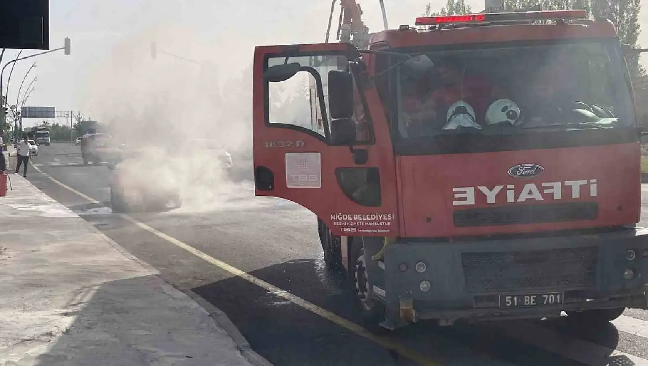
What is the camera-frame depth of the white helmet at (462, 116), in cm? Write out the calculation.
Edge pixels: (442, 127), (481, 127)
True span across the view: about 30.7 cm
Span in pixels = 481 - 442 = 39 px
Focal length: about 720 px
Depth = focal length * true span / span in pixels = 720 * 30.7 / 39 = 566.8 cm
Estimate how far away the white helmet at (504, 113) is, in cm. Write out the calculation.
Edge pixels: (485, 112), (521, 112)
True span across the view: about 27.4 cm
Span in pixels = 521 - 485 = 36 px
Depth = focal length * true span / span in pixels = 720 * 27.4 / 36 = 548.0 cm
